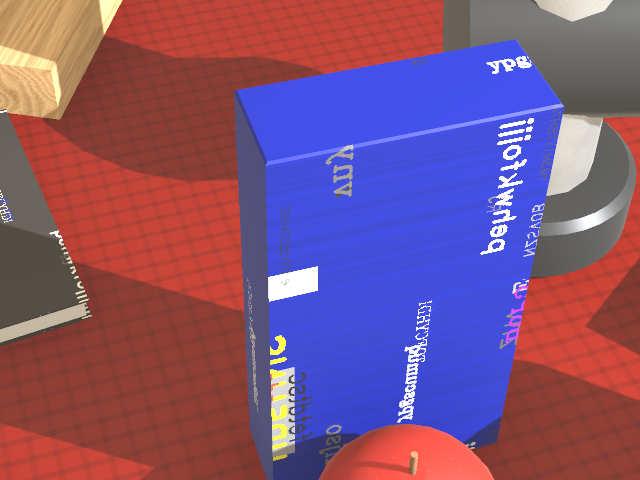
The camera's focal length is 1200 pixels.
Seen from the camera, the box near (x=388, y=246) lies at a depth of 387 mm.
Seen from the camera, the spot at (x=532, y=178) lies at a depth of 385 mm.
Seen from the camera, the spot at (x=398, y=273) lies at a depth of 398 mm.
Seen from the camera, the spot at (x=298, y=293) lies at a depth of 389 mm.
Seen from the camera, the spot at (x=582, y=308) lies at a depth of 545 mm.
Seen from the camera, the spot at (x=254, y=437) lies at a depth of 487 mm.
The camera's distance to the spot at (x=236, y=270) is greater than its distance to the spot at (x=330, y=271) by 172 mm.
